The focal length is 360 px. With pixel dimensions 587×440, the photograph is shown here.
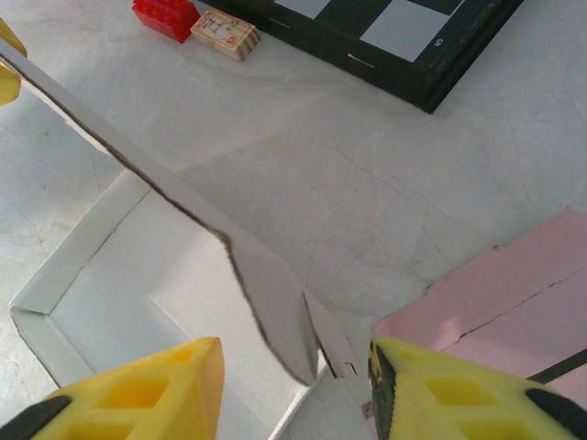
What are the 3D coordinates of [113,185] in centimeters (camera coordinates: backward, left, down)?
(-27.2, 13.3, -2.7)

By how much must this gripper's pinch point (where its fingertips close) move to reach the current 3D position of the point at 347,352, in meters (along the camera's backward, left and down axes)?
(-0.115, -0.032, 0.041)

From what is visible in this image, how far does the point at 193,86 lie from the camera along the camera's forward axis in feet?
1.04

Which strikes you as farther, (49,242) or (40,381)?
(49,242)

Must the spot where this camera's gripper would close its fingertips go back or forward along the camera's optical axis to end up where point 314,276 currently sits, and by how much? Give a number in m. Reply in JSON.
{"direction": "forward", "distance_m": 0.141}

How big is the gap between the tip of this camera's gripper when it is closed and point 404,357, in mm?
28

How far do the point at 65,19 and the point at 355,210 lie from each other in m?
0.41

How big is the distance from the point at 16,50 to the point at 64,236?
149mm

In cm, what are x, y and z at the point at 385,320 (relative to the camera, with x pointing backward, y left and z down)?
(-21.3, -5.7, 5.9)

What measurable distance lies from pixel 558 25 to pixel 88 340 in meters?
0.40

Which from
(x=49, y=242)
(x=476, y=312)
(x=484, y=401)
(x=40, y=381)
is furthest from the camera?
(x=49, y=242)

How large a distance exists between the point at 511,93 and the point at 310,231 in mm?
162

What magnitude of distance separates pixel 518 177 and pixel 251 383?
20.8 cm

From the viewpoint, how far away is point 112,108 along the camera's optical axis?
336 mm

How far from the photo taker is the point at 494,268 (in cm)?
20.6

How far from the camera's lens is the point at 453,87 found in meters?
0.25

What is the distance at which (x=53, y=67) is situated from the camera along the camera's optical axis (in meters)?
0.38

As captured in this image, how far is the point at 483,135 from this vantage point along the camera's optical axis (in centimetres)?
23.4

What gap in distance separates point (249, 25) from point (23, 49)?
0.17 metres

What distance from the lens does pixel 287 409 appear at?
212 millimetres

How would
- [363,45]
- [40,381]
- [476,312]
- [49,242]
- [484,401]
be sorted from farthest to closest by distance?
[49,242], [40,381], [363,45], [476,312], [484,401]

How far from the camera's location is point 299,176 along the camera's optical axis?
0.26 meters

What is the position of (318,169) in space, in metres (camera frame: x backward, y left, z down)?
(-0.258, -0.021, -0.037)

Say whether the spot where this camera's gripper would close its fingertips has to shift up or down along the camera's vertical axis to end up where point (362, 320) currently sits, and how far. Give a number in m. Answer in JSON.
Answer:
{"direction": "down", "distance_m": 0.025}

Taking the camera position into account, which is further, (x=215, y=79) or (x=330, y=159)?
(x=215, y=79)

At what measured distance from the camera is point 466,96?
9.67 inches
